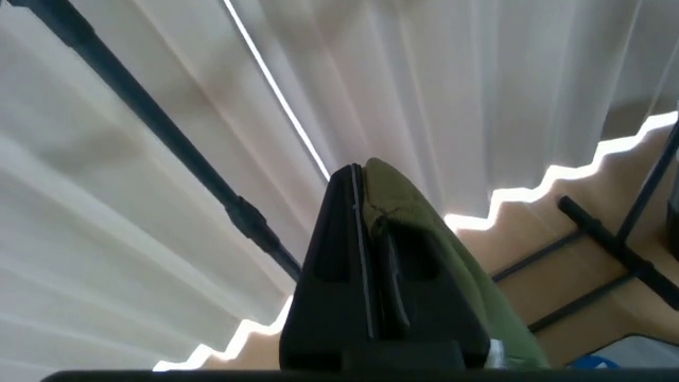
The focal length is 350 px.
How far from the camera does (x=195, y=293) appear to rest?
0.994 metres

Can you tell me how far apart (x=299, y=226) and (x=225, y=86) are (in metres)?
0.435

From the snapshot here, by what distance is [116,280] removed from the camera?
2.782 ft

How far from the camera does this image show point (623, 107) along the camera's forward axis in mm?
974

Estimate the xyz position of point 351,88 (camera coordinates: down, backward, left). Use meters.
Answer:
(-0.207, -0.694, -0.036)

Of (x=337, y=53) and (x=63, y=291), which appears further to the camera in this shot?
(x=63, y=291)

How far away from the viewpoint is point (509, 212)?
3.792 ft

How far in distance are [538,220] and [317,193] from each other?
2.513ft

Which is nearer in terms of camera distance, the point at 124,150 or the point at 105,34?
the point at 105,34

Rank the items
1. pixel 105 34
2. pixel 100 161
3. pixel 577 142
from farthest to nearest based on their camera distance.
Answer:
pixel 577 142 → pixel 100 161 → pixel 105 34

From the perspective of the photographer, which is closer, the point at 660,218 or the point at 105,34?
the point at 105,34

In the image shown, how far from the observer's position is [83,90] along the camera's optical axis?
541 millimetres

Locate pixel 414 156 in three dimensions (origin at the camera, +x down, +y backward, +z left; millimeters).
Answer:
(-85, -845, -198)

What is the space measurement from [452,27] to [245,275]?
81.9 centimetres

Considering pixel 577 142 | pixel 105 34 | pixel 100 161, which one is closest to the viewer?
pixel 105 34

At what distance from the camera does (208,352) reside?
4.070ft

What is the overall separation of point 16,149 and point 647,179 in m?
1.246

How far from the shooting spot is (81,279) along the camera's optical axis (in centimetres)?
81.0

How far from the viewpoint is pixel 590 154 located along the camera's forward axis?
108.5cm

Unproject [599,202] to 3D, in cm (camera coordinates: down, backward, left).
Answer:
(3.5, -107.3, -84.3)

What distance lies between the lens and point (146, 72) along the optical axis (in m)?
0.539

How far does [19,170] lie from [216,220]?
0.362m

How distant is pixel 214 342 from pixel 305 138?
2.942 ft
